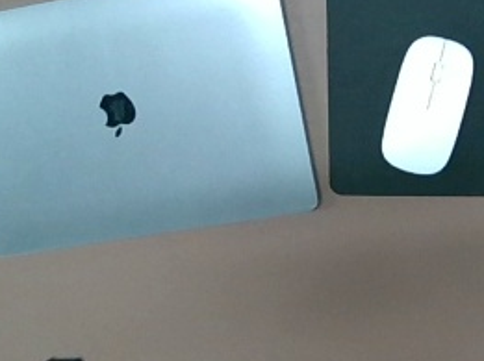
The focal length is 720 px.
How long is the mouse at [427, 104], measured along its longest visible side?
approx. 11.3 cm
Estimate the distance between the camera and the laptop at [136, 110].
approx. 60.1 cm
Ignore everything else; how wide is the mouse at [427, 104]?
approx. 5.7 cm
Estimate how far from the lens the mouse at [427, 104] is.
approx. 58.7 cm
